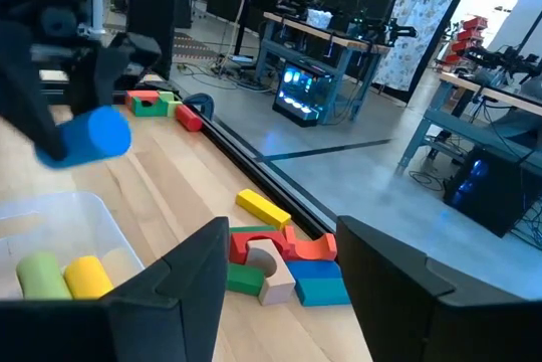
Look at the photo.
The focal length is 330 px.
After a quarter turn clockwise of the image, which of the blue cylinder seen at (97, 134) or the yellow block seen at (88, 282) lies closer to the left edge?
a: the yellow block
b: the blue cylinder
a
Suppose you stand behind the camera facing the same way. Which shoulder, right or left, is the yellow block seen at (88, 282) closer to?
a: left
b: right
a
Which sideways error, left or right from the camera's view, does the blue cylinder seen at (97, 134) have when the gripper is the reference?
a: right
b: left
b
